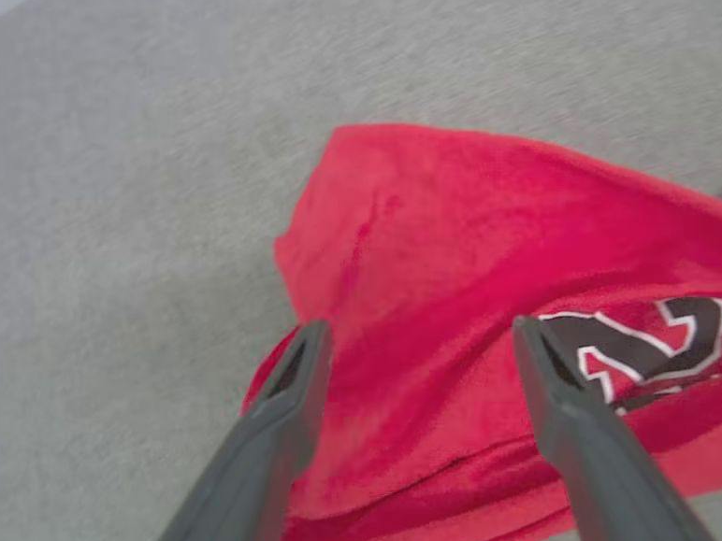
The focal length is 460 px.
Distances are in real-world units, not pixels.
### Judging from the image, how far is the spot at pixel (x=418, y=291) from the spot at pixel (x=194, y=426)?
Somewhere around 5.2 in.

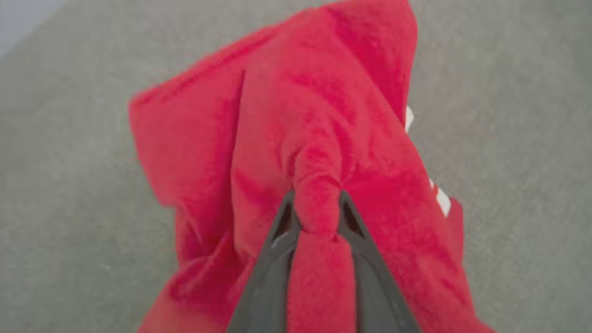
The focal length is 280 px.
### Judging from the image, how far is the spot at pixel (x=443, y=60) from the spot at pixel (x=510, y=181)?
Somewhere around 3.4 in.

